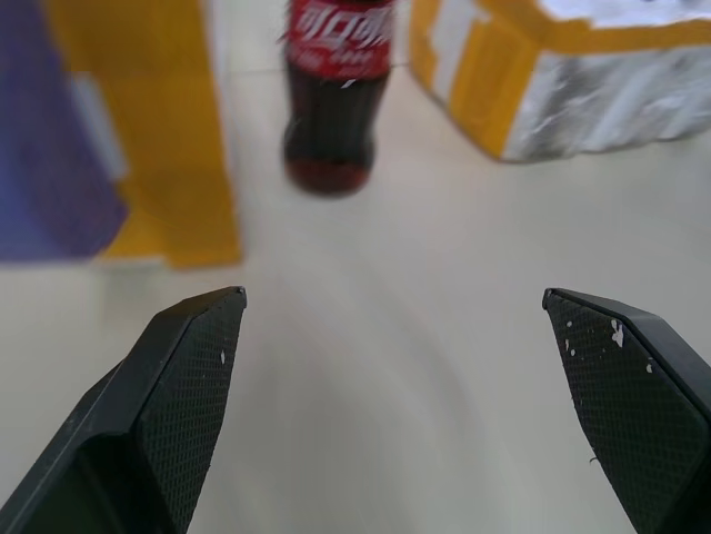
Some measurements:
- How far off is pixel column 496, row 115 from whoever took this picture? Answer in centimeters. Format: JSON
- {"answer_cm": 28.9}
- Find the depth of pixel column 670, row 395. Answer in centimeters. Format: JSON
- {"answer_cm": 6.2}
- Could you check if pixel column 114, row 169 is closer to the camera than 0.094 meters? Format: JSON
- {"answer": false}
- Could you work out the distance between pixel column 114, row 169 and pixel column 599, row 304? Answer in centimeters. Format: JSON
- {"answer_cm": 15.8}
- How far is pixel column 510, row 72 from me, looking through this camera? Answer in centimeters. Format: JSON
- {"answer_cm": 26.6}
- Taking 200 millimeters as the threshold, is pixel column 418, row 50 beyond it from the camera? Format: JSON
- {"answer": true}
